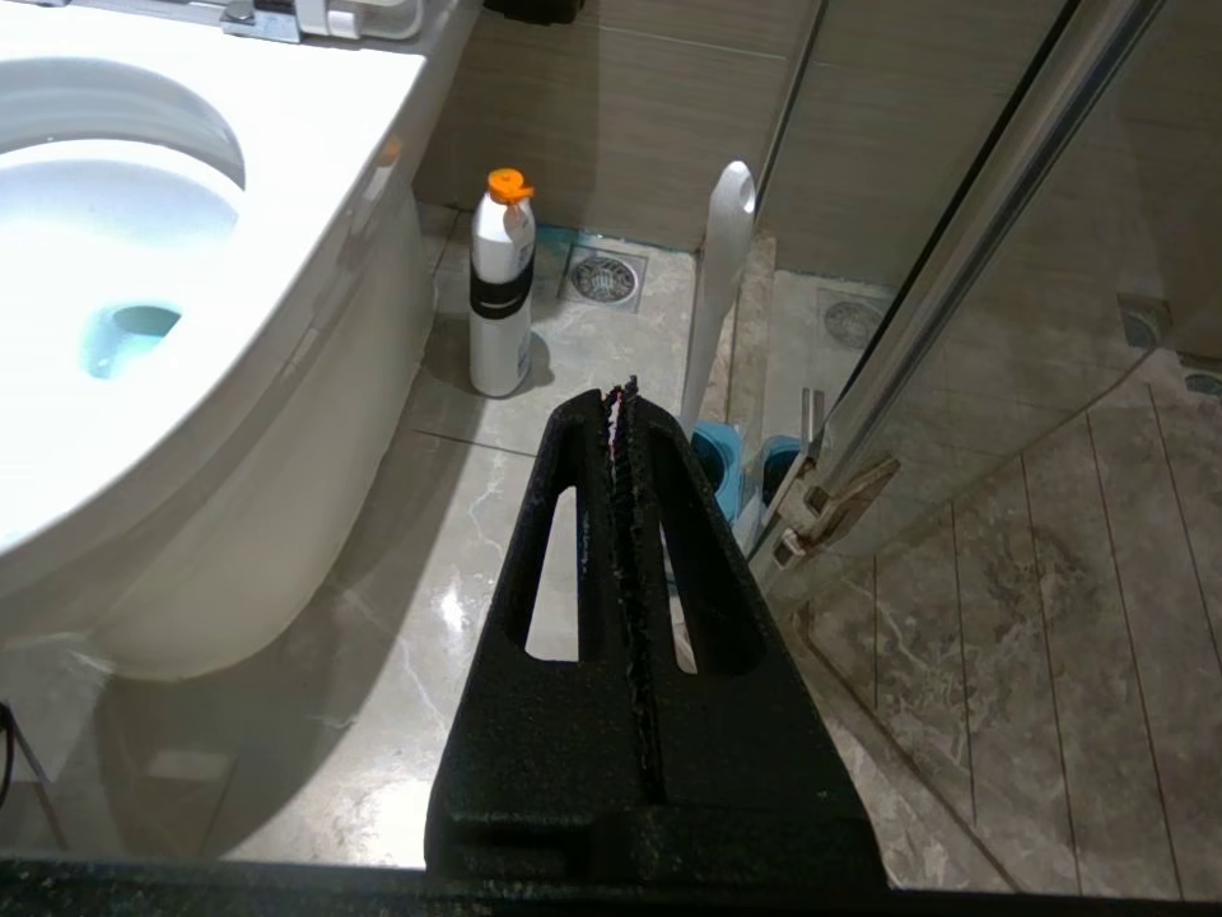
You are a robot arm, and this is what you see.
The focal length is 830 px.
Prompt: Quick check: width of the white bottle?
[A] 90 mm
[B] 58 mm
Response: [B]

